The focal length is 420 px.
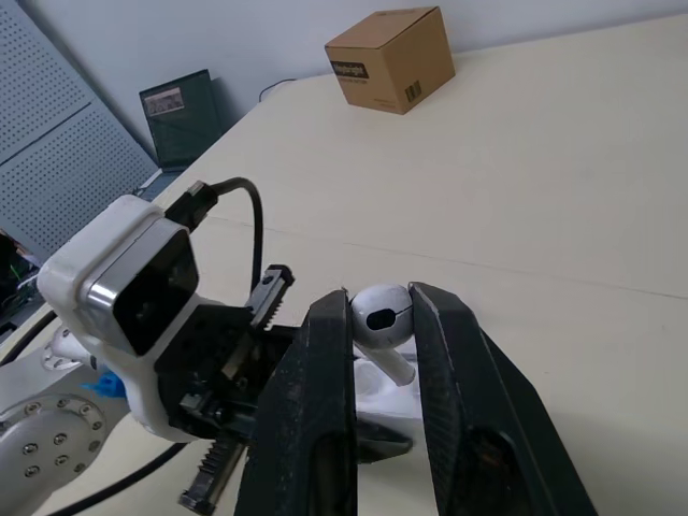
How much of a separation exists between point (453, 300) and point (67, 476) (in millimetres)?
241

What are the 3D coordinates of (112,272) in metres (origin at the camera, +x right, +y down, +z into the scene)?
(-0.080, 0.004, 0.143)

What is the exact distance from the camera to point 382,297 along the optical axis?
9.5 cm

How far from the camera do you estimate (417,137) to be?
0.53 m

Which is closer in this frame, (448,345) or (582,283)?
(448,345)

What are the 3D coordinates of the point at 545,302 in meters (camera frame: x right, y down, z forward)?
(0.141, 0.030, 0.296)

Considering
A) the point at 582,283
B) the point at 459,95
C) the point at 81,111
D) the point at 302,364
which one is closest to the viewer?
the point at 302,364

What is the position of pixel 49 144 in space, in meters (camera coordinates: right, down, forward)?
(-0.952, -0.371, 1.335)

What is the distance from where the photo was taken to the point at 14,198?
1.29 meters

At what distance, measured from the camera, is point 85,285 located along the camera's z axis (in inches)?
5.56

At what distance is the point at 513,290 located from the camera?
1.029 feet

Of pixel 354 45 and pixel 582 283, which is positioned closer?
pixel 582 283

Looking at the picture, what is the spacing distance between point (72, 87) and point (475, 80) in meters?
1.37

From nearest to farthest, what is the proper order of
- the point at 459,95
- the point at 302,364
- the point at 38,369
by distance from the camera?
the point at 302,364
the point at 38,369
the point at 459,95

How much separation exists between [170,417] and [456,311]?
16.1 centimetres

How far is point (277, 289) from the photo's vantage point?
8.55 inches

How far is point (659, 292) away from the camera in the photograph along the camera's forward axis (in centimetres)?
26.7

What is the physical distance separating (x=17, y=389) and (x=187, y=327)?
0.10 metres

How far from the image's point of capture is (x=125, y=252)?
0.15 metres

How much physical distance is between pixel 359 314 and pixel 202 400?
0.360ft

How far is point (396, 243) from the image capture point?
0.41 metres

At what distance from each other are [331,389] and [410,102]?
0.58 m

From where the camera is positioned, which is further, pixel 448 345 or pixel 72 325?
pixel 72 325
